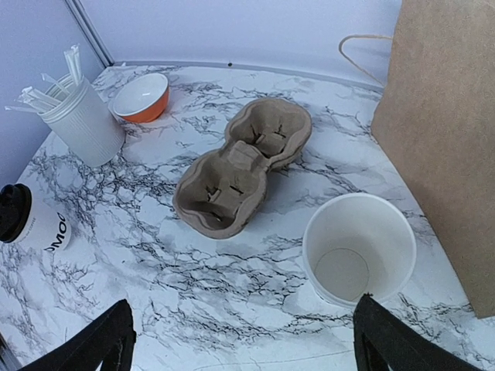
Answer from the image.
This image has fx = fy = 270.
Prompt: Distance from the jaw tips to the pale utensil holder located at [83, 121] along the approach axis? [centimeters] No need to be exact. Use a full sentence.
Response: In the pointing direction, the distance still to close between the jaws and the pale utensil holder located at [83, 121] is 32 centimeters.

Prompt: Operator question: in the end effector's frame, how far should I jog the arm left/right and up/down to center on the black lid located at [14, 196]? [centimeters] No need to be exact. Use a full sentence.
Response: The sideways and vertical offset from the gripper's axis to the black lid located at [14, 196] is 31 centimeters left and 5 centimeters down.

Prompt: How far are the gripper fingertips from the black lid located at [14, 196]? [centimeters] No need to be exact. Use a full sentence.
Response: The distance separating the black lid located at [14, 196] from the fingertips is 35 centimeters.

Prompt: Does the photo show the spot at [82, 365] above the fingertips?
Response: No.

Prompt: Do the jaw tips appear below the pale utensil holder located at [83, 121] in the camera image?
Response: Yes.

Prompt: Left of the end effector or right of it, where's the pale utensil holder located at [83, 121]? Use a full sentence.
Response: With the gripper as reference, the pale utensil holder located at [83, 121] sits to the left.

